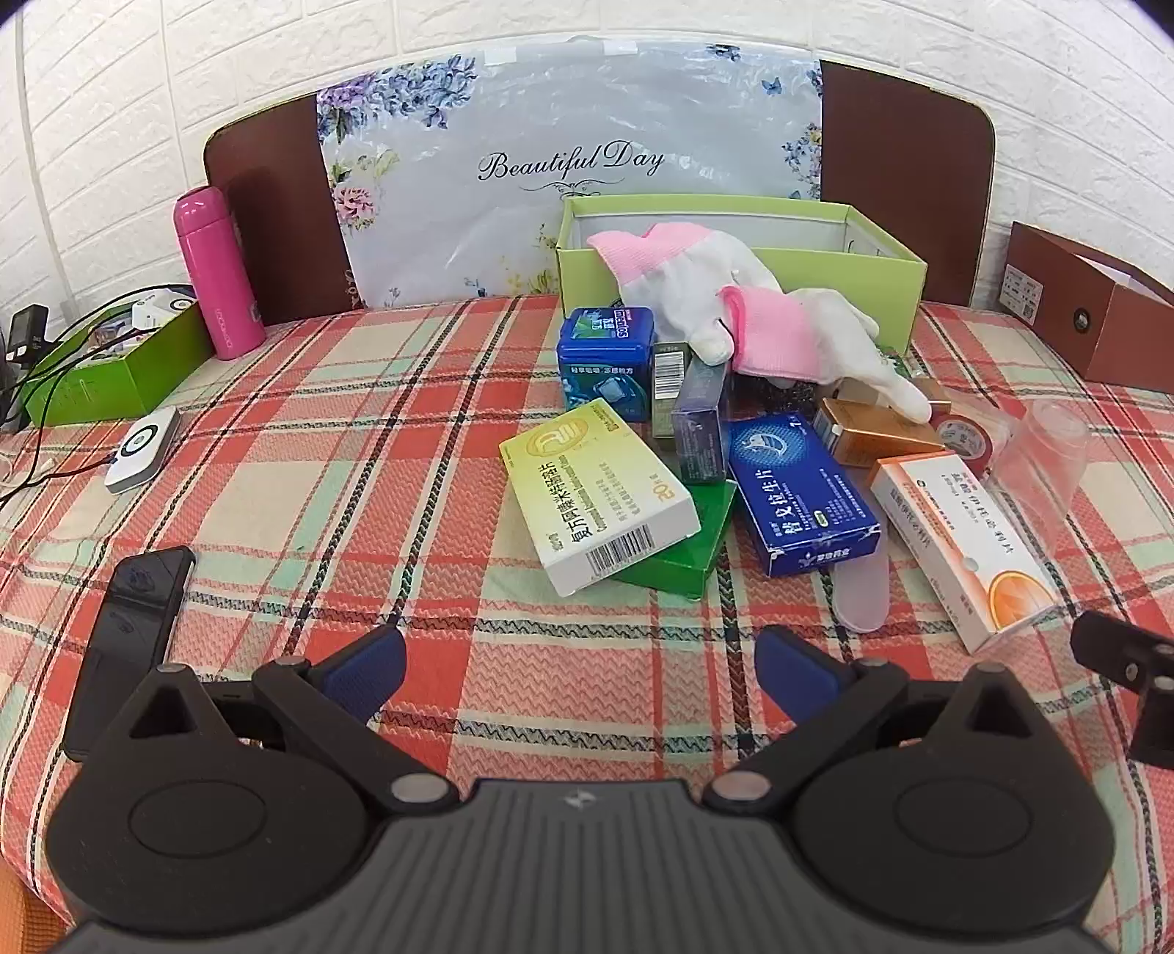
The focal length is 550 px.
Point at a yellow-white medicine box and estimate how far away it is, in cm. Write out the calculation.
Location: (599, 505)
Edges: (526, 523), (659, 460)
Apparent size = √((659 - 526)² + (523 - 460)²) = 147 px
Physical size ≈ 6.3 cm
Depth = focal length · physical size / apparent size = 550 · 6.3 / 147 = 23.6 cm
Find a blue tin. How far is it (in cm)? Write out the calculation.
Location: (604, 352)
Edges: (557, 360), (650, 366)
Apparent size = √((650 - 557)² + (366 - 360)²) = 93 px
Physical size ≈ 5.4 cm
Depth = focal length · physical size / apparent size = 550 · 5.4 / 93 = 31.9 cm
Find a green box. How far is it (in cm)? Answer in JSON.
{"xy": [682, 551], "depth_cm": 23.1}
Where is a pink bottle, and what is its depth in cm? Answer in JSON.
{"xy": [217, 271], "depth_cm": 44.1}
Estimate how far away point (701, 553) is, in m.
0.230
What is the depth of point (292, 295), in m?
0.530
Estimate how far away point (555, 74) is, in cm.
37.6
